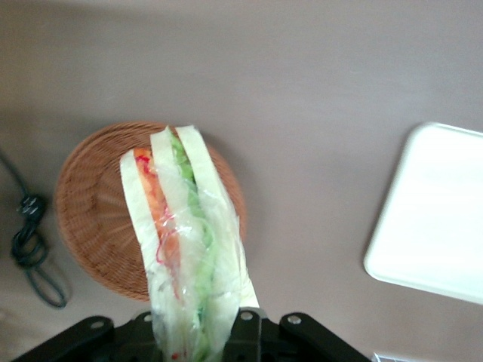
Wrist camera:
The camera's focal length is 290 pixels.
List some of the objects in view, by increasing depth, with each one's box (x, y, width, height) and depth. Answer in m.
- white tray: [365, 124, 118, 180]; 0.472 m
- brown wicker basket: [55, 121, 191, 180]; 0.491 m
- black coiled cable: [0, 150, 66, 158]; 0.527 m

